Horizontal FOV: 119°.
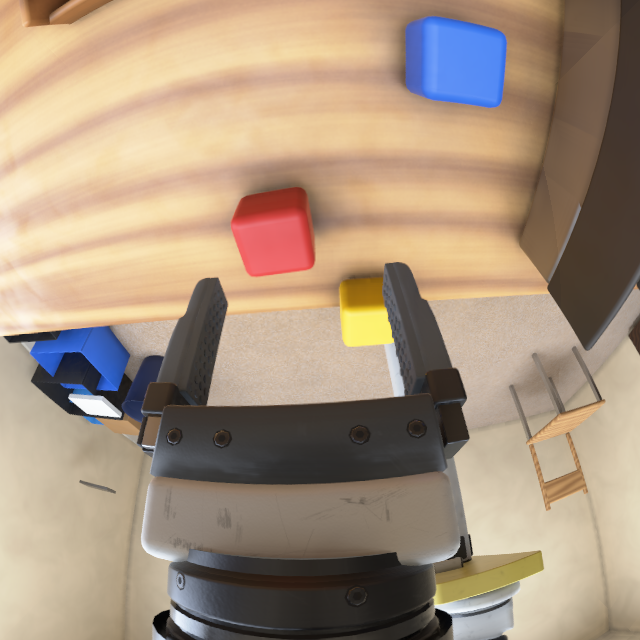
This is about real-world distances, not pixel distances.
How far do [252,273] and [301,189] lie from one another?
0.185ft

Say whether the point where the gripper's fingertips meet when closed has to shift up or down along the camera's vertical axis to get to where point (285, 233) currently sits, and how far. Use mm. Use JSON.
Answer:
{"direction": "up", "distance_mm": 30}

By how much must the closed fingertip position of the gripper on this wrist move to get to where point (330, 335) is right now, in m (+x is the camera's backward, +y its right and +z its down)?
(-1.319, 0.057, 0.089)

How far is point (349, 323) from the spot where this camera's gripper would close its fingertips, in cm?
8.6

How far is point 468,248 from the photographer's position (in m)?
0.205

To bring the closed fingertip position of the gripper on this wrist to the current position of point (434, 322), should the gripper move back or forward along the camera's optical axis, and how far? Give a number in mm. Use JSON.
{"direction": "back", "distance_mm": 32}

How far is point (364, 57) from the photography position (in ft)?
0.376

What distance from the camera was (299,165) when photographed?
16.1 centimetres

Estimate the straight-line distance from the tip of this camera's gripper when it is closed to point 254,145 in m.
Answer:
0.090

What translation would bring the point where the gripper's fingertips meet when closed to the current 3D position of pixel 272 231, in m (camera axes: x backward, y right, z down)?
(-0.024, -0.017, -0.030)

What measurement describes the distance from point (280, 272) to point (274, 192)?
0.154ft

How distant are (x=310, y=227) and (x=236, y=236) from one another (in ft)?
0.133

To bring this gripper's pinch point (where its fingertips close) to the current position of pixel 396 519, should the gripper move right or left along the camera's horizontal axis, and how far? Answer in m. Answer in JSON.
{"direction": "right", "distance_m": 0.023}

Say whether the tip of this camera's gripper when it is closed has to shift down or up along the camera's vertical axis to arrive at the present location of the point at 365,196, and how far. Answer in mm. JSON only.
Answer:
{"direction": "up", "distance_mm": 60}

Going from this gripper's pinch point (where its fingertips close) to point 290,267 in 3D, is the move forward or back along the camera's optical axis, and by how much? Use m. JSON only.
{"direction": "forward", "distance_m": 0.042}

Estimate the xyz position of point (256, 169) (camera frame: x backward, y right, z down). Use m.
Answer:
(-0.161, -0.037, -0.087)

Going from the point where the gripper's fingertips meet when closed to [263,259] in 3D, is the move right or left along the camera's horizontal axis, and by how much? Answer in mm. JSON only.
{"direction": "left", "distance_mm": 24}

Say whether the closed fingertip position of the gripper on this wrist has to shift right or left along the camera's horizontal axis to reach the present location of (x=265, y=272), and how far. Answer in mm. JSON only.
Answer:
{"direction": "left", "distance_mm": 24}

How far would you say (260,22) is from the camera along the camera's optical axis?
0.322 ft

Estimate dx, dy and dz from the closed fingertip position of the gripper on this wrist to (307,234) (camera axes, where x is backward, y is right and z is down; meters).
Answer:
(-0.029, 0.001, -0.030)
